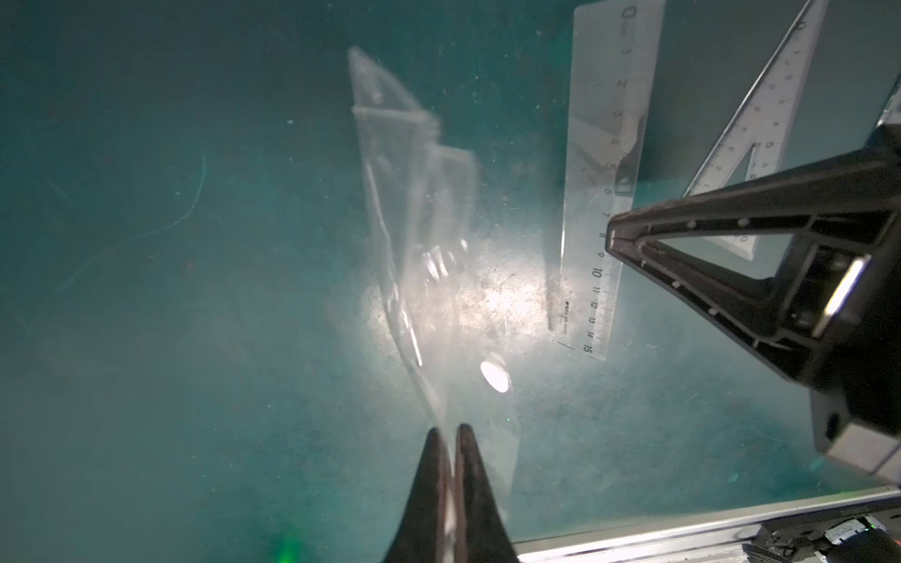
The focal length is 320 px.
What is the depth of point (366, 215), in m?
0.157
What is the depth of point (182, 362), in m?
0.178
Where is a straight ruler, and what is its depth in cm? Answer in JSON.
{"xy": [614, 96], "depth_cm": 14.4}
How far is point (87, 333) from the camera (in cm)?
16.5
